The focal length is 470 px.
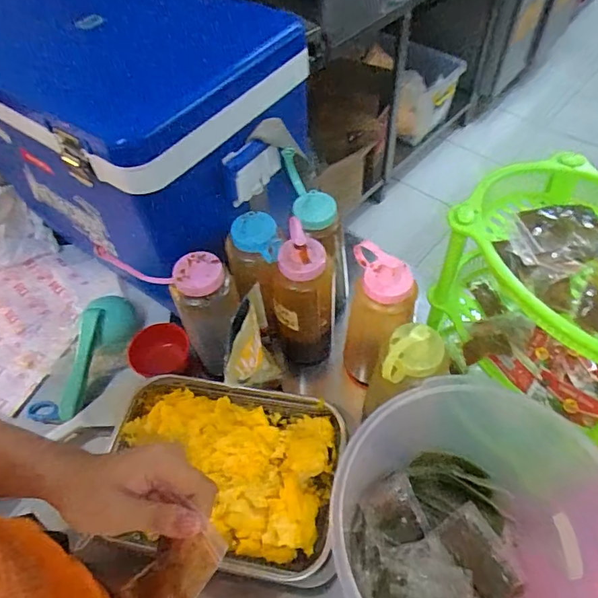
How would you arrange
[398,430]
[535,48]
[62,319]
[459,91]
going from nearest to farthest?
[398,430] < [62,319] < [459,91] < [535,48]

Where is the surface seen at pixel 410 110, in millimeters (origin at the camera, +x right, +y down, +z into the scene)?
(506, -854, 2125)

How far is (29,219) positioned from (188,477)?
79.2 cm

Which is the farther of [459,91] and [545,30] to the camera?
[545,30]

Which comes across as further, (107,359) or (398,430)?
(107,359)

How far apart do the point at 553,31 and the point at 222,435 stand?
105.69 inches

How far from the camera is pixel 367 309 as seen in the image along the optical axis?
0.574 metres

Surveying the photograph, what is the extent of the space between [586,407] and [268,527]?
37.7 centimetres

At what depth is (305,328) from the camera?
648 mm

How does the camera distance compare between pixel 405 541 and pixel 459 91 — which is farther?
pixel 459 91

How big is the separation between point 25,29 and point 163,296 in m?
0.411

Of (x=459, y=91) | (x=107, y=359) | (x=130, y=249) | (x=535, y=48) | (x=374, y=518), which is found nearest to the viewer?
(x=374, y=518)

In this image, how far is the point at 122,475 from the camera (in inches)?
12.82

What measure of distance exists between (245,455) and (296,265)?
24.3 centimetres

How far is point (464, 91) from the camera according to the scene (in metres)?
2.036

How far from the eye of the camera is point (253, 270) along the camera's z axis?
61.8 centimetres

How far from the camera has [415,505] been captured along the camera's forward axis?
22.40 inches

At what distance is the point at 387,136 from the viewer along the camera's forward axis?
1766mm

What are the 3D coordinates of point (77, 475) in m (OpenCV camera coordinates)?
(-0.155, 0.123, 0.332)

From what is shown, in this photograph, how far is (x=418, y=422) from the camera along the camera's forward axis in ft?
1.625

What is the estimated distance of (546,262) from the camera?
0.468 metres

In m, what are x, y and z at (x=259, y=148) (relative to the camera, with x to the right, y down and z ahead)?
(-0.049, -0.186, 0.582)

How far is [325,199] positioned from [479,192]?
0.199m
